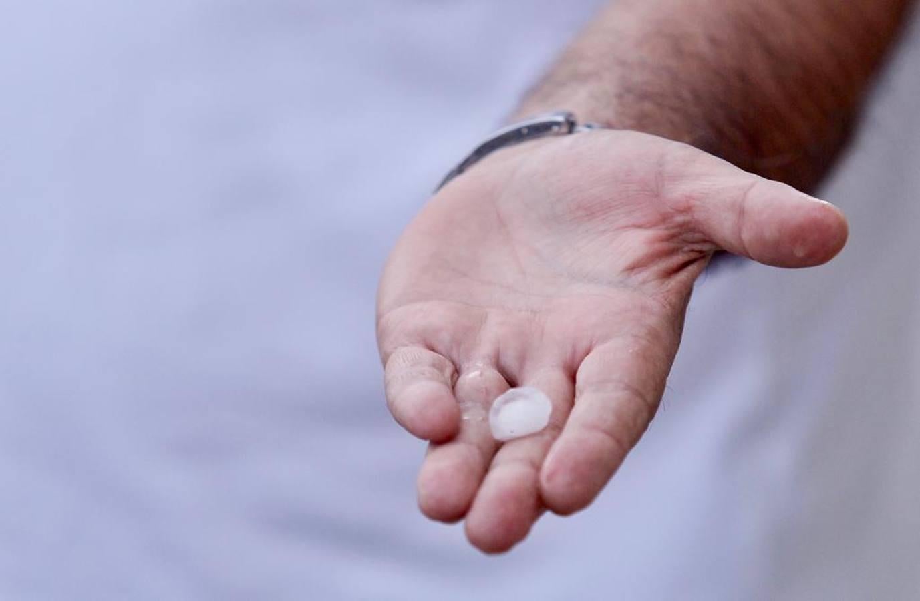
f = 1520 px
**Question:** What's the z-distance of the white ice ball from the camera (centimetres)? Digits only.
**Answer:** 46.3

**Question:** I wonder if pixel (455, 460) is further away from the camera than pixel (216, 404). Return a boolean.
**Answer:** false

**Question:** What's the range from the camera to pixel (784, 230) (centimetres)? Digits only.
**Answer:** 45.7

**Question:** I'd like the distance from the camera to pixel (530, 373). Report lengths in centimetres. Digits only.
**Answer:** 49.0

